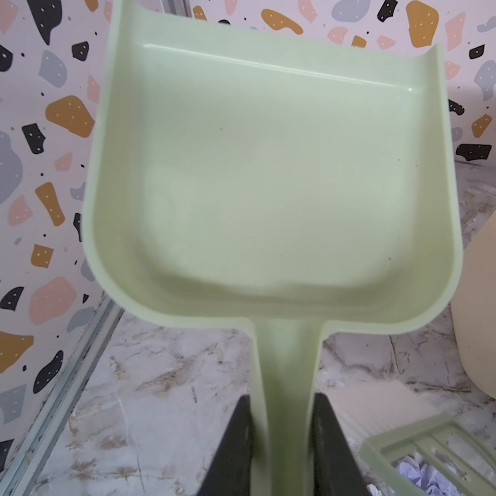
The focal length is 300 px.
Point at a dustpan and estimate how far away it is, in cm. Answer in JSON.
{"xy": [271, 213], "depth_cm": 12.1}
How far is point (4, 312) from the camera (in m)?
0.312
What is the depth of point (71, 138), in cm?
35.3
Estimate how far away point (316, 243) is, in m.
0.122
